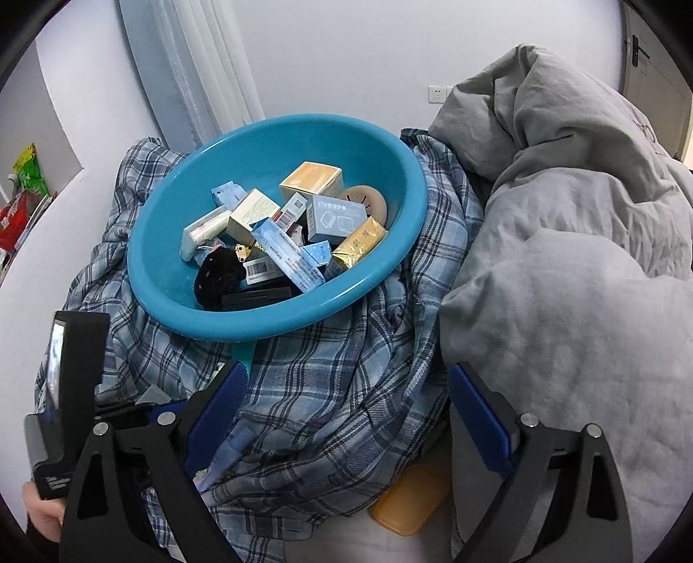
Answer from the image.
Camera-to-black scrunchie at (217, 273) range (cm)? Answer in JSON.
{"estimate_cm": 24.0}
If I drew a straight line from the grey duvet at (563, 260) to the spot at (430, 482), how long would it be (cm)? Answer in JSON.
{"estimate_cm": 17.9}
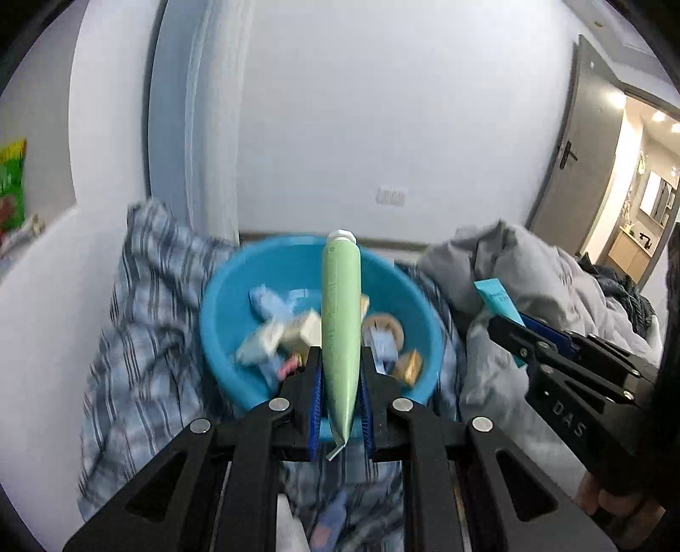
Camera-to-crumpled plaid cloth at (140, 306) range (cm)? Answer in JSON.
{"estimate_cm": 30.7}
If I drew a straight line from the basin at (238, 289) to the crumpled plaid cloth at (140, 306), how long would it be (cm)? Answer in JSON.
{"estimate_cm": 16.2}
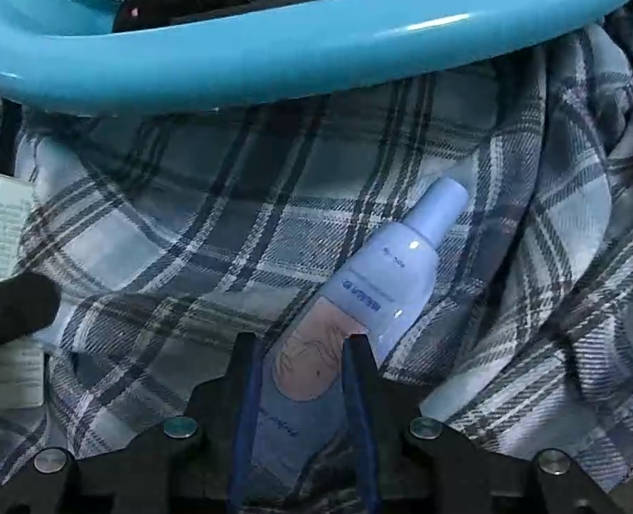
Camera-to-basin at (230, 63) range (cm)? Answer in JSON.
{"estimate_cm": 8.0}
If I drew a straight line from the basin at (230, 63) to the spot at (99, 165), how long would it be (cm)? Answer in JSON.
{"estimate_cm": 12.2}
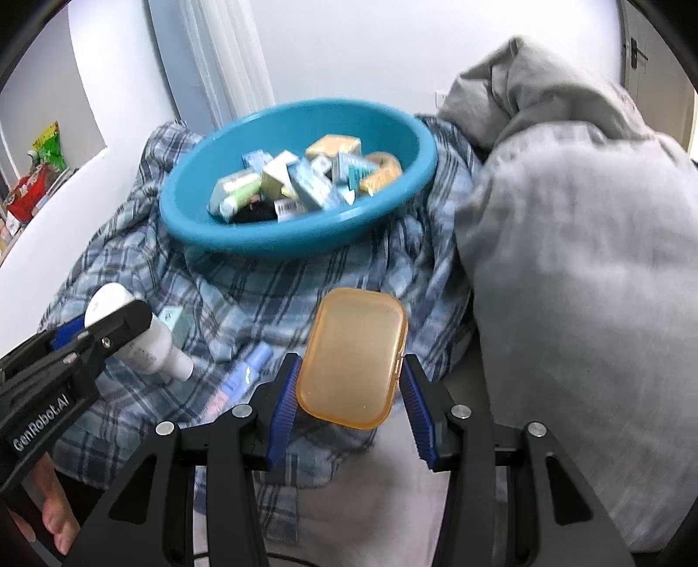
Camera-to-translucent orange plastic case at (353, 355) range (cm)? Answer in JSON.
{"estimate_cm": 10.5}
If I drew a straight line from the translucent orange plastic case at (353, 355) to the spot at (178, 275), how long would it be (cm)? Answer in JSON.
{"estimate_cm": 29.2}
